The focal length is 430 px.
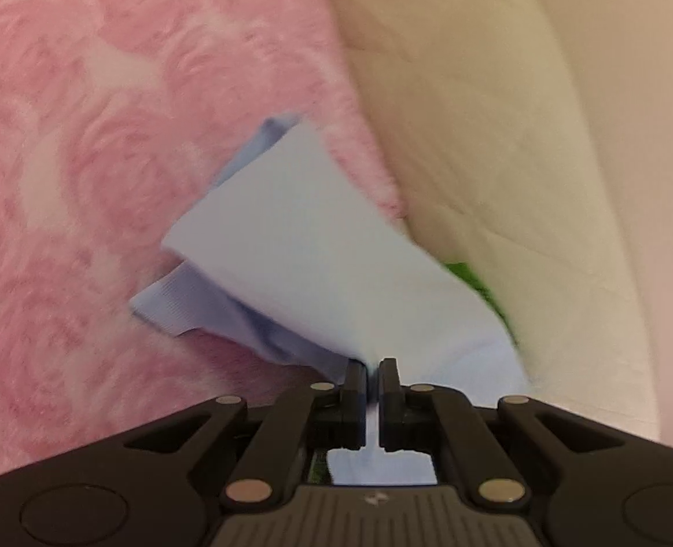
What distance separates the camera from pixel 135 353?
0.834ft

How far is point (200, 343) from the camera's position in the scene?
0.292 metres

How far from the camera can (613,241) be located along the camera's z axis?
0.466 metres

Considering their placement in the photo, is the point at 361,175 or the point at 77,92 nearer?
the point at 77,92

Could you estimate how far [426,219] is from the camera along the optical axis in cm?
51.8

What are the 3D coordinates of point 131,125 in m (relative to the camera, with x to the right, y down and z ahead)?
(-0.153, -0.107, 0.282)

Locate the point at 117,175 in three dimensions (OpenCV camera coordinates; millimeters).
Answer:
(-153, -66, 269)

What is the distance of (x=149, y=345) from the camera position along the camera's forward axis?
26.2 cm

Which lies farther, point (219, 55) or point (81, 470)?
point (219, 55)

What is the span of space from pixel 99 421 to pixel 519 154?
48.8 cm

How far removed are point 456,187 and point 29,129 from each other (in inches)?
17.41

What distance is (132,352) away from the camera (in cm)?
25.2

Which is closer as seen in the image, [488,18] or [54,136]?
[54,136]

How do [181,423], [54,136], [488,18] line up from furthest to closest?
[488,18] → [54,136] → [181,423]

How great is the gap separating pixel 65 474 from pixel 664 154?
72.3cm

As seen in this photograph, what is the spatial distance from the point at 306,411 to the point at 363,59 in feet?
1.760

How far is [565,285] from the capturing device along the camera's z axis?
0.462m

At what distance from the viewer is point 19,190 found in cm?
21.3

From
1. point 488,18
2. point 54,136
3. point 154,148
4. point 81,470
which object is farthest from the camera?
point 488,18

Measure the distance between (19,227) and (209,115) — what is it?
186 millimetres

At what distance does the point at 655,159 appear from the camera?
505mm

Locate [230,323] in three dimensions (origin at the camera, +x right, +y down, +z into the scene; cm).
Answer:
(-7.2, 3.4, 28.7)

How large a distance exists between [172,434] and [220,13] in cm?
41.3
